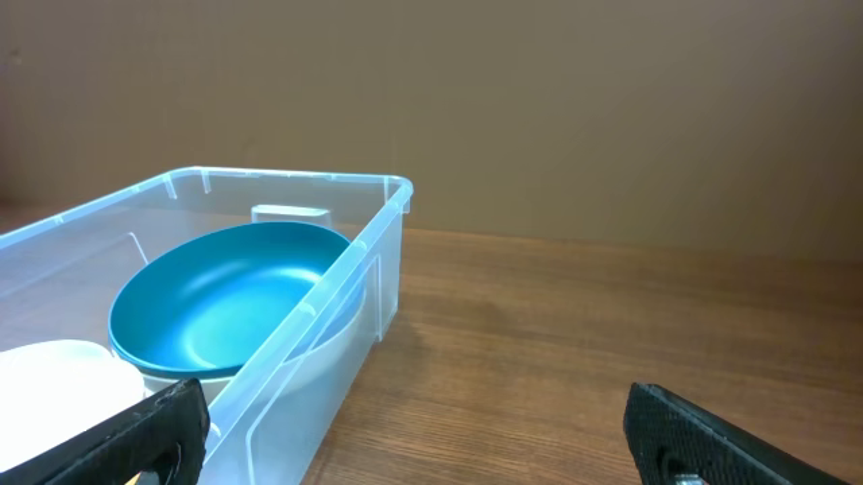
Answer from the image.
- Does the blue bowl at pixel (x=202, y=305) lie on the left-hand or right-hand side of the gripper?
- I'd say left.
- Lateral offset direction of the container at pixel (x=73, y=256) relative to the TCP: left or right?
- Left, judging by the image.
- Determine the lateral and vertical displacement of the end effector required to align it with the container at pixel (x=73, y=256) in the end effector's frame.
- Move 301 mm to the left and 93 mm down.
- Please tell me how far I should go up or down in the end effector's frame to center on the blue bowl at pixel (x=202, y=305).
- The TCP, moving up or down in the tool frame to center on the blue bowl at pixel (x=202, y=305), needs to go 153 mm down.
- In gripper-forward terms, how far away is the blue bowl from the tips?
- Roughly 273 mm.
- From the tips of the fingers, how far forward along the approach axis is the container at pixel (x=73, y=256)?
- About 253 mm along the axis.
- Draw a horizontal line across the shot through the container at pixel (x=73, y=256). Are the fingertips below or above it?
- In the shot, the fingertips are below the container at pixel (x=73, y=256).
